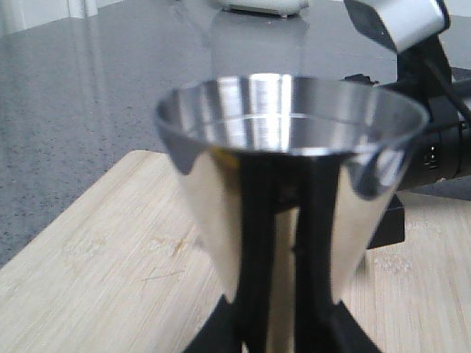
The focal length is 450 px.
In the wrist view, how should the gripper be shifted to sit in line with the jigger located at [291, 164]?
(A) right by 0.0 inches, then down by 2.2 inches
(B) right by 0.0 inches, then up by 2.2 inches
(B)
lateral offset of the wooden board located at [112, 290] from the gripper fingers?
(A) right by 3.0 inches
(B) left by 3.0 inches
(B)
What depth would a depth sensor at the camera report for the jigger located at [291, 164]?
(A) 4.9 inches
(B) 2.4 inches
(B)
What is the depth gap between the gripper fingertips and the wooden board, along the approach direction only?
(A) 7.1 inches
(B) 3.4 inches
(B)
